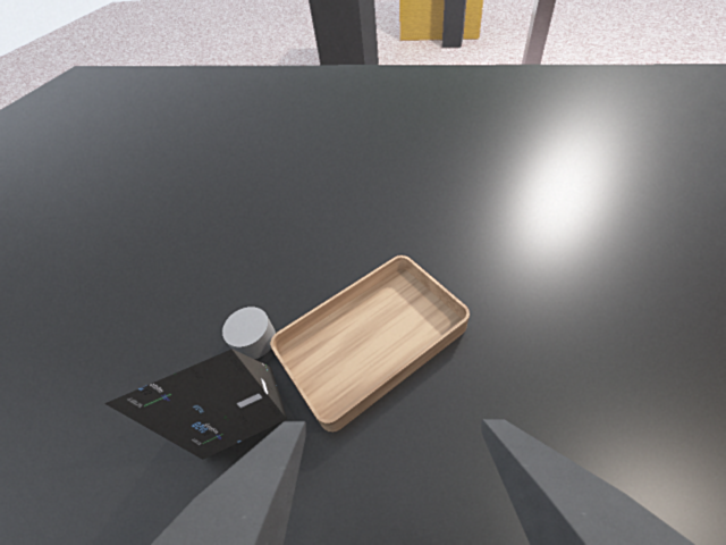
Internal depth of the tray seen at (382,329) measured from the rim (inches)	0.7
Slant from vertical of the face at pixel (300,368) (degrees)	90
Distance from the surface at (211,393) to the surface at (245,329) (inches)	3.6
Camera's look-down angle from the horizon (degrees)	50
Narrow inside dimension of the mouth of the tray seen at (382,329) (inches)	3.2
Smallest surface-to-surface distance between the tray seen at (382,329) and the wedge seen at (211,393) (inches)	0.3
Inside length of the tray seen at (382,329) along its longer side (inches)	5.3
